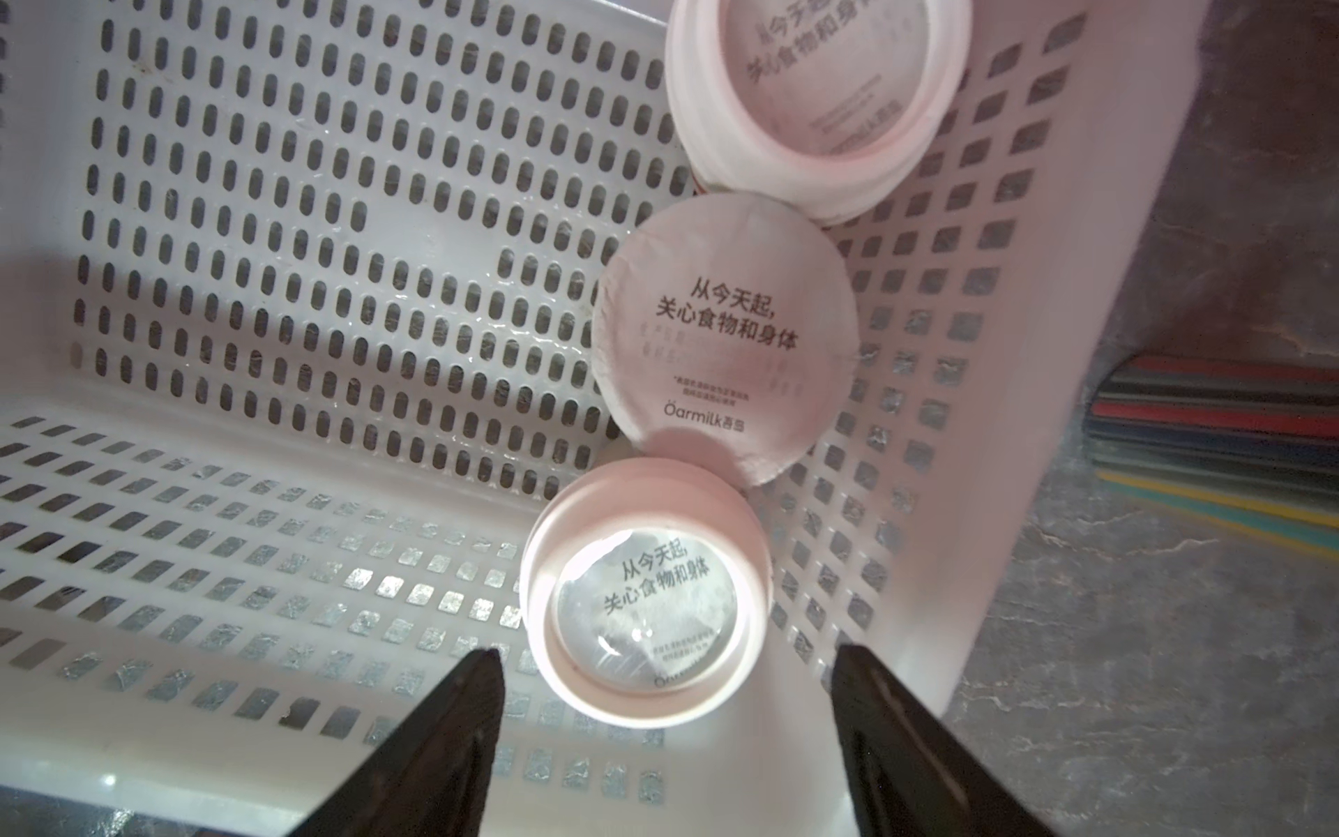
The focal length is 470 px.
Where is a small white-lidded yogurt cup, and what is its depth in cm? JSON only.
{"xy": [644, 562], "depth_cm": 14.0}
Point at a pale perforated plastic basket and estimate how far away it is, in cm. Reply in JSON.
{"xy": [323, 201], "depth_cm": 17.9}
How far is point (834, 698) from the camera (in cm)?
9.8
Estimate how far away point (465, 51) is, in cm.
17.5
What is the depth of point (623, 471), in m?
0.12
